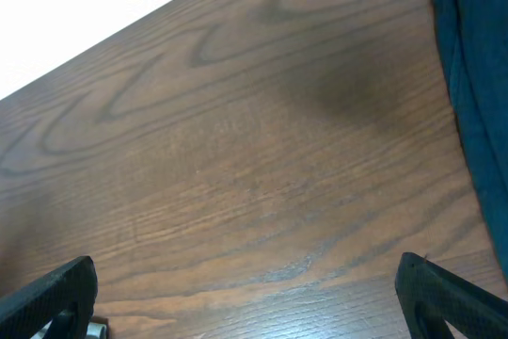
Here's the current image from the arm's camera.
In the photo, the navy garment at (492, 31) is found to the right of the gripper.
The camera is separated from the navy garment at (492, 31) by 23.3 centimeters.
